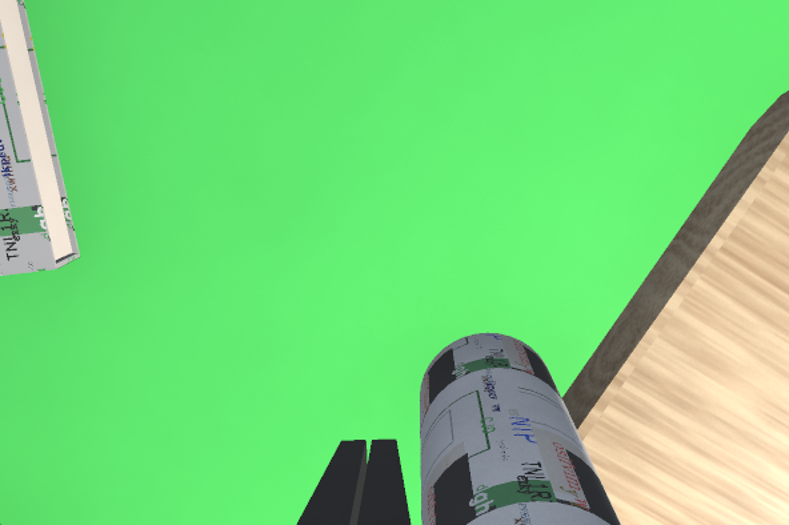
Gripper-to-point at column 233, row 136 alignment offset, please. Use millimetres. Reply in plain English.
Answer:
60 mm to the left and 50 mm up to line up with the point at column 233, row 136.
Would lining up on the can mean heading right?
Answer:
yes
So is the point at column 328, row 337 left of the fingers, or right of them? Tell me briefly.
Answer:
Left, that's it.
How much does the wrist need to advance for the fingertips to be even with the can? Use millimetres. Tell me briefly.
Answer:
That'd be 53 mm.
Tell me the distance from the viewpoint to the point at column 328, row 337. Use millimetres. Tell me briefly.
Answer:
It's about 257 mm away.
